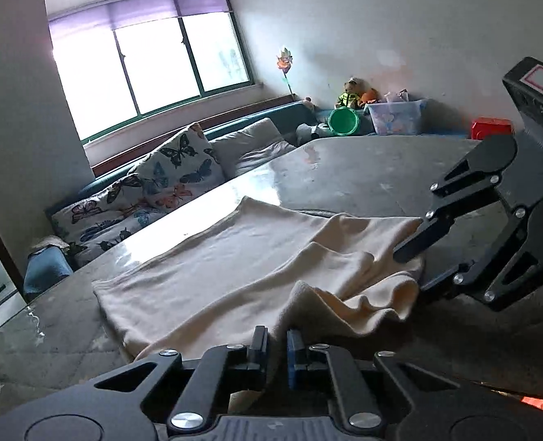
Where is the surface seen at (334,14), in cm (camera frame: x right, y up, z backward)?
(51.7, 178.8, -213.8)

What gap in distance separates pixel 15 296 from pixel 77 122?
176.6cm

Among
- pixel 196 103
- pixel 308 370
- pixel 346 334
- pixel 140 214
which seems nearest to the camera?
pixel 308 370

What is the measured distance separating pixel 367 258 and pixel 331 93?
8.835ft

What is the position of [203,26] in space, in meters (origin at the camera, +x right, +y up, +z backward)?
(-0.728, 2.147, -2.778)

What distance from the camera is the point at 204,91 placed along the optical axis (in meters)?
2.921

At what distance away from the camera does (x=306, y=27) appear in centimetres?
240.7

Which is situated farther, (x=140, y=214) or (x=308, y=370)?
(x=140, y=214)

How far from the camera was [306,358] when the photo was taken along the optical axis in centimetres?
10.7

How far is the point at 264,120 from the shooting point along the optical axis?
7.699ft

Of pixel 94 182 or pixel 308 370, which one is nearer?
pixel 308 370

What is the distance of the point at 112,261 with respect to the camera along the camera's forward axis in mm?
480

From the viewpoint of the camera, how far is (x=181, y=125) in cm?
270.2

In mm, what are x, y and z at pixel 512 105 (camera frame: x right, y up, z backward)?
(1579, 844, -1458)

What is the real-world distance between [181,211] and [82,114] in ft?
7.930

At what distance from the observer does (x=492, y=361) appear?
0.143 m

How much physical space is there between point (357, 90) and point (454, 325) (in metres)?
2.567

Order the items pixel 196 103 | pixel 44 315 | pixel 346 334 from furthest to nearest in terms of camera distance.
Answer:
pixel 196 103 → pixel 44 315 → pixel 346 334

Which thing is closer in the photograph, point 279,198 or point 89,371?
point 89,371

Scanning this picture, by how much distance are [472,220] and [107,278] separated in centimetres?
51.3

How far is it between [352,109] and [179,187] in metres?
1.450

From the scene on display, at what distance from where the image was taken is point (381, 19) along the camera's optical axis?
6.166 ft

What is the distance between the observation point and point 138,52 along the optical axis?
95.62 inches
